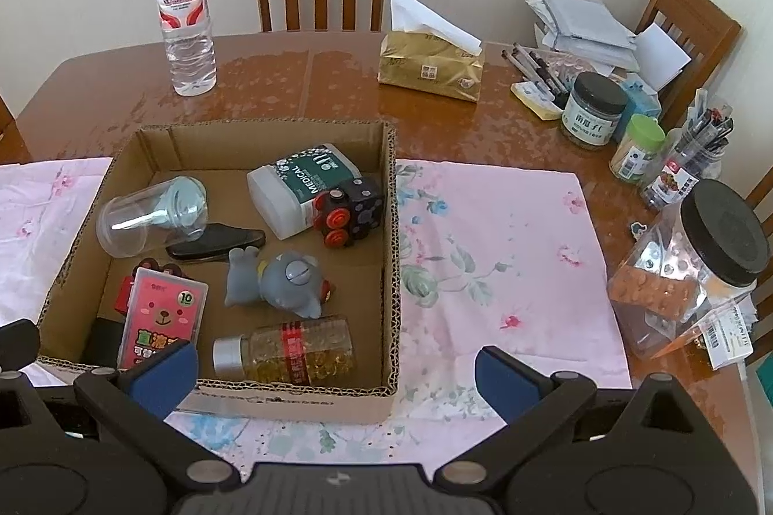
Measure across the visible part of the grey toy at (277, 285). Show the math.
Real size ≈ 3.8 cm
Opposite edges: (274, 306), (282, 253)
Size in the image = sqrt((282 - 274)^2 + (306 - 253)^2) = 54 px
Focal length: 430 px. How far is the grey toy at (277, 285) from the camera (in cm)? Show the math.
Depth = focal length * real size / size in the image = 430 * 3.8 / 54 = 30.3 cm
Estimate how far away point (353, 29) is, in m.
1.158
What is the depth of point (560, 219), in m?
0.402
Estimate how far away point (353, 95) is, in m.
0.522
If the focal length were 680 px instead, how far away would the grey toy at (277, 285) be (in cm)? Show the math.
Depth = focal length * real size / size in the image = 680 * 3.8 / 54 = 47.9 cm
